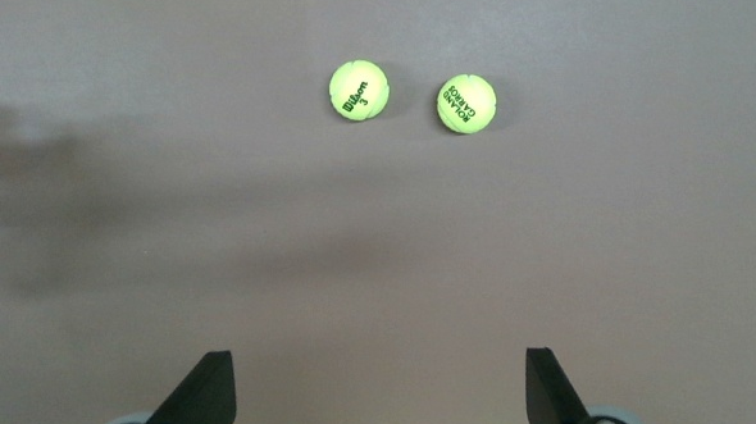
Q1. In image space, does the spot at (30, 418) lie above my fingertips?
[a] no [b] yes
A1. a

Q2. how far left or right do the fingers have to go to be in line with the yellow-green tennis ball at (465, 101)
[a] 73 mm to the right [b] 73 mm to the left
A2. a

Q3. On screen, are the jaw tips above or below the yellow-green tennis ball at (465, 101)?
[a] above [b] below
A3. b

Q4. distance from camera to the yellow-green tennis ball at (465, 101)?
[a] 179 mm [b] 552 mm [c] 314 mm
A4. b

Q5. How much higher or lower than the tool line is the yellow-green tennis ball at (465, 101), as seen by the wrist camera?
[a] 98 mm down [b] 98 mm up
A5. b

